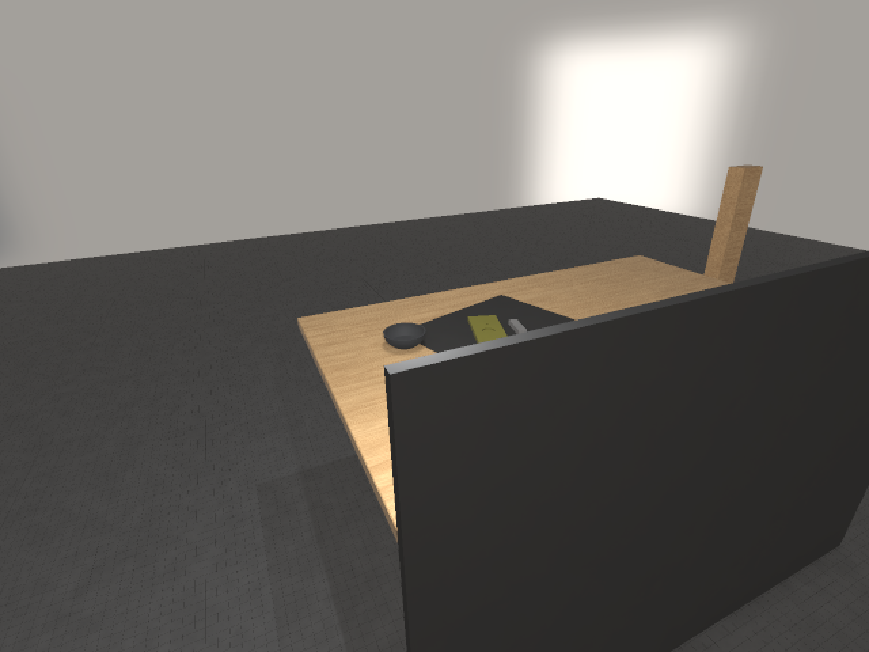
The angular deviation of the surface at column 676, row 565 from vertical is 0 deg.
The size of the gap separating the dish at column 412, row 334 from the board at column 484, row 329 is 12.9cm.
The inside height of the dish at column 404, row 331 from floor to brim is 2.9cm.
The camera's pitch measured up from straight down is 65 deg.
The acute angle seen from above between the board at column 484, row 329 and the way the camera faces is 5 deg.
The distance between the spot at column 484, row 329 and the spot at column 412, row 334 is 18.9cm.
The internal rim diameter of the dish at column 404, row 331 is 9.9cm.
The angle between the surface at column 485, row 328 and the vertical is 88 deg.
